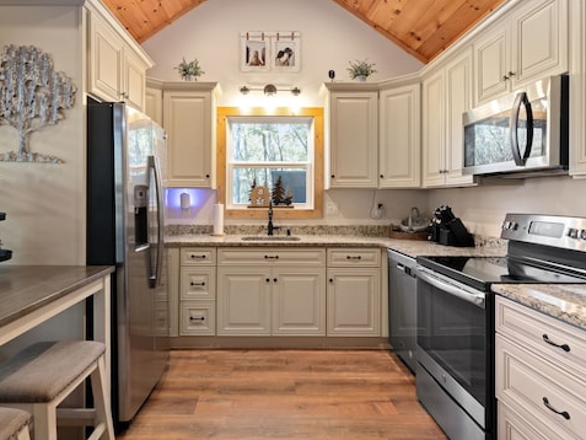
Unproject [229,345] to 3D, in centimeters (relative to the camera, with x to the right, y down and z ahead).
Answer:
(-53, 103, 336)

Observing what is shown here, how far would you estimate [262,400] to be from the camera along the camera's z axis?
2548 millimetres

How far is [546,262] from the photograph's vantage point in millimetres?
2264

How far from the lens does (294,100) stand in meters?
3.93

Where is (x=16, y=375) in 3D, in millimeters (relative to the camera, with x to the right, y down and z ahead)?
(-1002, 562, 1435)

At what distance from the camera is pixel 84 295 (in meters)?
1.79

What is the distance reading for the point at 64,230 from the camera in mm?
2064

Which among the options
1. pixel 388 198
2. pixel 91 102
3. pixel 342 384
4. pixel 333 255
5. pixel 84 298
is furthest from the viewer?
pixel 388 198

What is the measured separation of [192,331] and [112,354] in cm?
119

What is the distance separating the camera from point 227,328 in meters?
3.32

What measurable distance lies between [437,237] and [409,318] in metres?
0.81

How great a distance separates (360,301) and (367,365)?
0.50 m

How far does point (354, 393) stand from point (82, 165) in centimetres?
213

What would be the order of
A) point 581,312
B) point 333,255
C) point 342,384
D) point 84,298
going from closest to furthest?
point 581,312 → point 84,298 → point 342,384 → point 333,255

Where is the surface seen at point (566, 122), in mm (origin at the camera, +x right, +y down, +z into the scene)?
(1232, -444, 1895)

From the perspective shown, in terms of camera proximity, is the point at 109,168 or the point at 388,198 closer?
the point at 109,168

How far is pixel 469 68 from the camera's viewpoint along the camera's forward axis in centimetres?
271

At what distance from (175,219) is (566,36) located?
10.4 ft

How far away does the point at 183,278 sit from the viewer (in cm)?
328

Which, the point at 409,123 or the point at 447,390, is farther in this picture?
the point at 409,123

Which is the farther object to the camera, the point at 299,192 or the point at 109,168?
the point at 299,192

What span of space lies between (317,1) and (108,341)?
3508 mm

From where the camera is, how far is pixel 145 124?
7.72 ft
